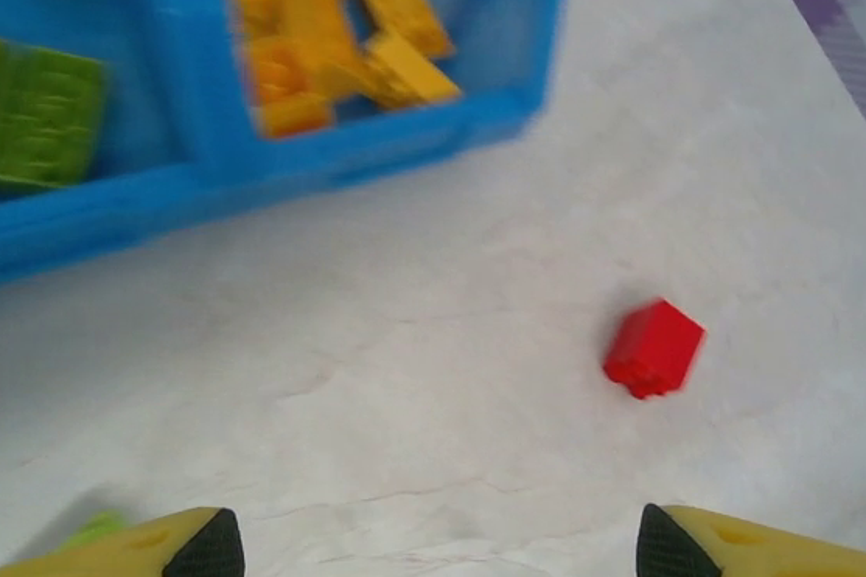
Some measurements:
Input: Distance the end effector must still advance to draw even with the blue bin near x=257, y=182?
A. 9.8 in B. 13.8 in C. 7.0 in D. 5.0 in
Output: C
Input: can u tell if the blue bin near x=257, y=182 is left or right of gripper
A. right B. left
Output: B
